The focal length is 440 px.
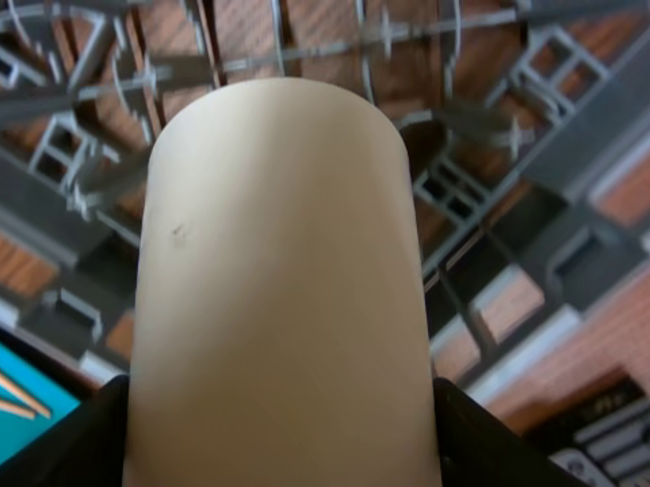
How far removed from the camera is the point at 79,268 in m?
0.20

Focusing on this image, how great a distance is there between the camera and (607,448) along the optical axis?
29.6 centimetres

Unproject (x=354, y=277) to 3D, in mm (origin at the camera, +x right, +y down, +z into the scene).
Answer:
(5, 6, 76)

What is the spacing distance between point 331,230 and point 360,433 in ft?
0.11

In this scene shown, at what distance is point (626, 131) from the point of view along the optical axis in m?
0.18

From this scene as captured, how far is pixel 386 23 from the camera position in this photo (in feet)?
0.69

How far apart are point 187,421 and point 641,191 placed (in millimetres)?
274

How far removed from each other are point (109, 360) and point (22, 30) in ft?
0.55

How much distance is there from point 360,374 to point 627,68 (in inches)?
7.73

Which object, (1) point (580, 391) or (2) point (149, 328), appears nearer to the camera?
(2) point (149, 328)

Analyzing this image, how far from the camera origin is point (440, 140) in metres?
0.23

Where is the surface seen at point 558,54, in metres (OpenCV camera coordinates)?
(0.107, -0.088, 0.214)

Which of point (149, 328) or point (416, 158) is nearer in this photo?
point (149, 328)

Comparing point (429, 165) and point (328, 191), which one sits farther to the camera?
point (429, 165)

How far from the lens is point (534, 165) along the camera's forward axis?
0.22 metres

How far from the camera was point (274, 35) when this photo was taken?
8.26 inches

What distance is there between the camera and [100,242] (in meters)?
0.23

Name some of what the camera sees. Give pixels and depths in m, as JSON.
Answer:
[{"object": "cup", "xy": [276, 257], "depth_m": 0.072}]
